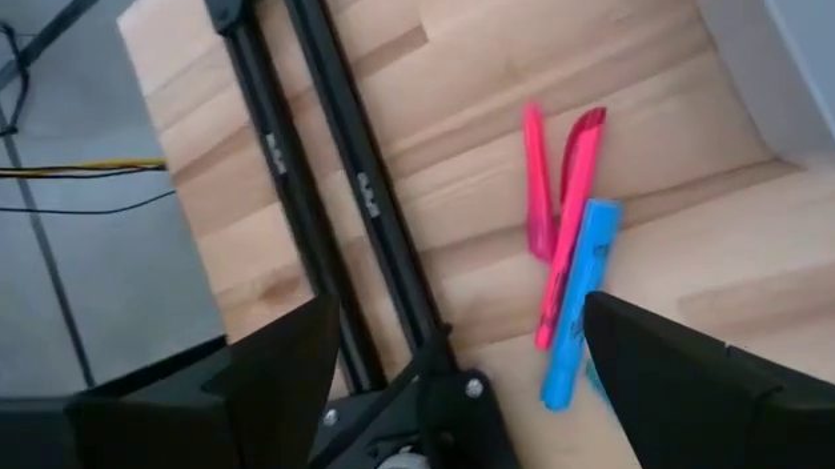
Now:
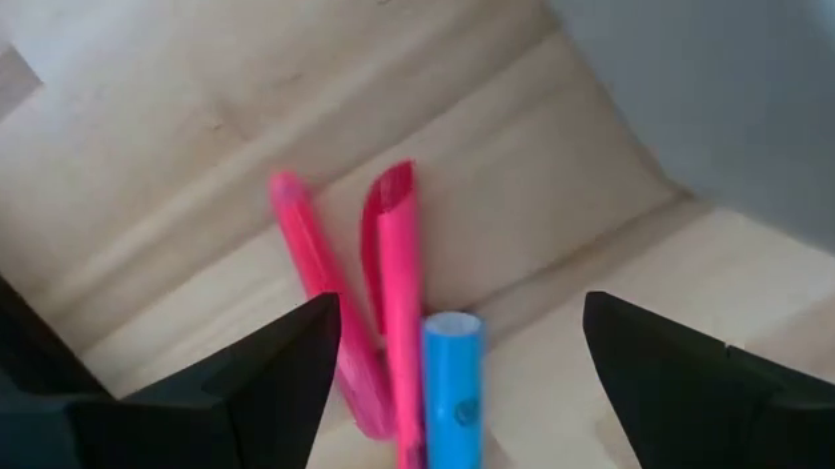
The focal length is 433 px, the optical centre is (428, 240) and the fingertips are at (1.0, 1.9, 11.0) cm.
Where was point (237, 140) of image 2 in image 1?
[512, 83]
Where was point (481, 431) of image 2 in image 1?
[606, 269]
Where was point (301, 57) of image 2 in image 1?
[559, 46]
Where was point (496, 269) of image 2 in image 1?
[641, 180]
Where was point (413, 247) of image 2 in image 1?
[595, 153]
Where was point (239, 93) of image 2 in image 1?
[520, 60]
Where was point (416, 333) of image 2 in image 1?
[582, 206]
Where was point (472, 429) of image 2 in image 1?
[602, 260]
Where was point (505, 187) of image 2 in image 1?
[658, 133]
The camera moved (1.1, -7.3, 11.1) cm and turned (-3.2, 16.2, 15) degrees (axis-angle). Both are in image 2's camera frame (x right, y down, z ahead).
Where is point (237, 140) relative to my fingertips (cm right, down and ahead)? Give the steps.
In image 1: (512, 83)
Lens distortion: small
Corrected for the turn = (512, 83) rotated by (3.2, -16.2, -15) degrees = (343, 55)
Disparity in x = 343 - 237 = 106 px
Pixels from centre = 343 - 428 = -85 px
Depth = (focal length * move right - pixels from centre * move ahead) / disparity = (433 * 1.1 - (-85) * 11.1) / 106 = (476.3 - (-943.5)) / 106 = 1419.8 / 106 = 13.4 cm
Right of the camera = (x - centre x) * depth / focal length = (237 - 428) * 13.4 / 433 = -5.9 cm
Down from the camera = (y - centre y) * depth / focal length = (140 - 240) * 13.4 / 433 = -3.1 cm
Offset = (right, down, depth) - fingertips = (-5.9, -3.1, 13.4) - (1.0, 1.9, 11.0) = (-6.9, -5.0, 2.4) cm
Between the fingers? no
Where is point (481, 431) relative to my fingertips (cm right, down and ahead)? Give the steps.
In image 1: (606, 269)
Lens distortion: small
Corrected for the turn = (606, 269) rotated by (3.2, -16.2, -15) degrees = (474, 215)
Disparity in y = 215 - 431 = -216 px
Pixels from centre = 215 - 240 = -25 px
Depth = (focal length * move down - pixels from centre * move ahead) / disparity = (433 * (-7.3) - (-25) * 11.1) / (-216) = (-3160.9 - (-277.5)) / (-216) = -2883.4 / (-216) = 13.3 cm
Right of the camera = (x - centre x) * depth / focal length = (481 - 428) * 13.3 / 433 = 1.6 cm
Down from the camera = (y - centre y) * depth / focal length = (431 - 240) * 13.3 / 433 = 5.9 cm
Offset = (right, down, depth) - fingertips = (1.6, 5.9, 13.3) - (1.0, 1.9, 11.0) = (0.6, 4.0, 2.3) cm
Between the fingers? no
